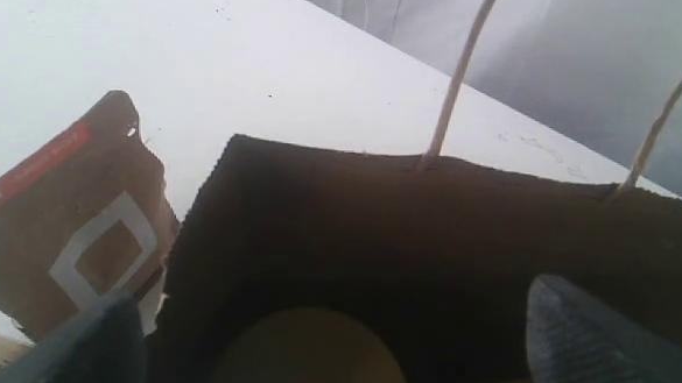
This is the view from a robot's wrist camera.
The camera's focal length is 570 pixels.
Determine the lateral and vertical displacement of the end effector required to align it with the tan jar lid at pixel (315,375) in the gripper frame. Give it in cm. Left: 0.4 cm, down: 10.1 cm.
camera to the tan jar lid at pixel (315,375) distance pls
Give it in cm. About 25.8 cm.
